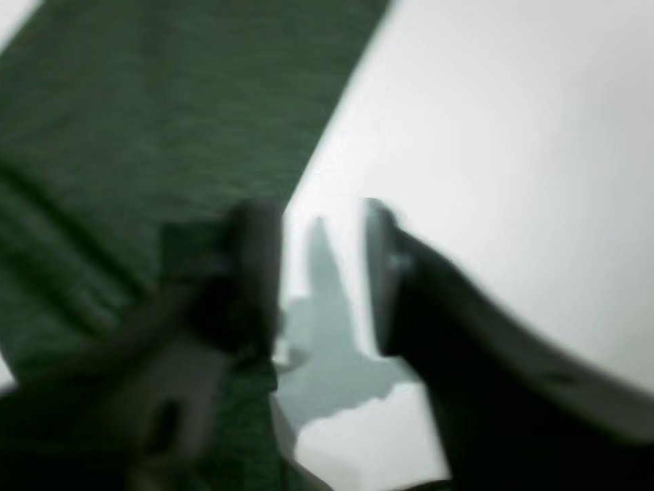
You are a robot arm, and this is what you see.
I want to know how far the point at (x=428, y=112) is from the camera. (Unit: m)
Depth: 0.163m.
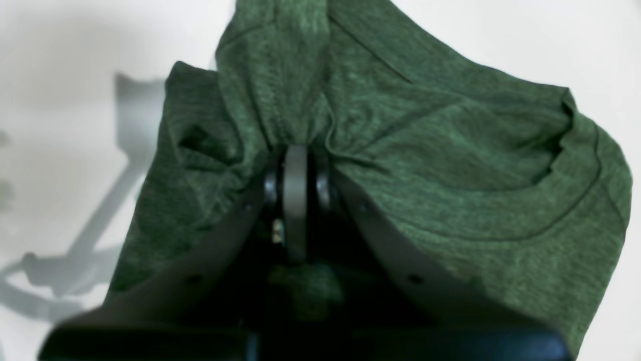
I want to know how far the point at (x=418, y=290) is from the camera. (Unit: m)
Depth: 0.054m.
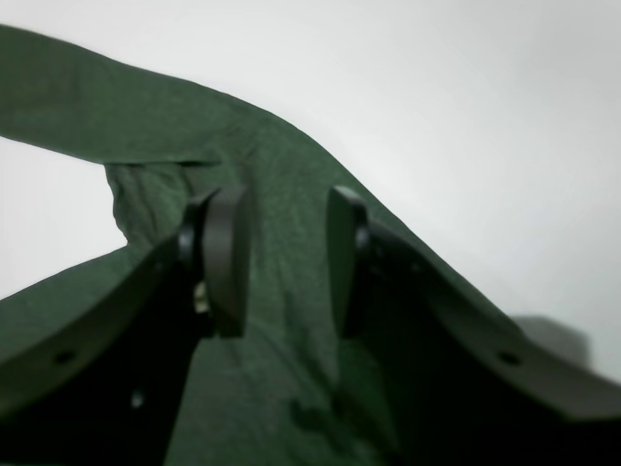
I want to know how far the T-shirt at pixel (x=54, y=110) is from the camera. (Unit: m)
Depth: 0.311m.
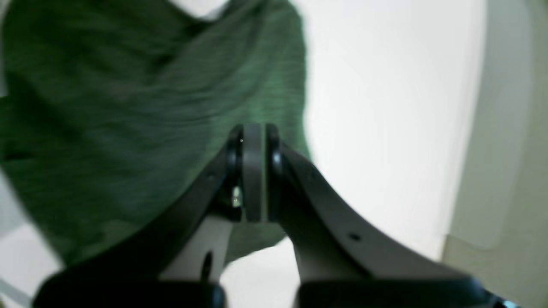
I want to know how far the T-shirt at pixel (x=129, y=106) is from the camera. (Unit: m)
Depth: 0.161m.
